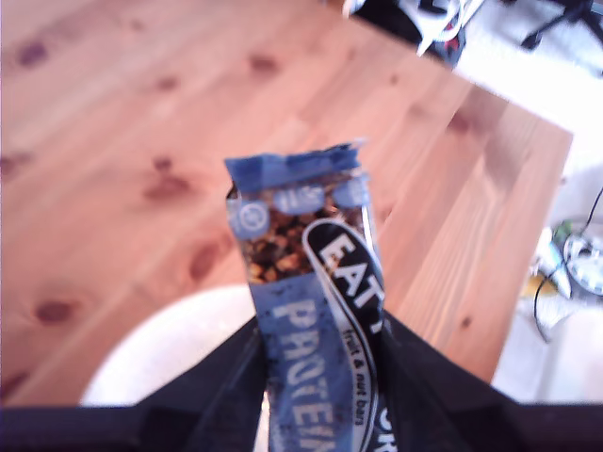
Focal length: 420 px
Kindly provide the distance between the surface at [212, 198] and the snackbar near [315, 310]. [centimetres] Digits only.
=> 28.3
Find the depth of the snackbar near [315, 310]. [centimetres] Digits only.
=> 11.1
Pick the farther one: the surface at [171, 270] or the surface at [160, 125].
=> surface at [160, 125]
So how far away from us is the surface at [212, 198] in this picture (centimetres)? Digits only.
=> 37.6
What distance is the surface at [329, 71] from the camera at (centimetres)? Digits only.
=> 49.1
Work out how far the surface at [17, 122] is from the surface at [287, 436]. [centimetres] Digits only.
=> 40.7
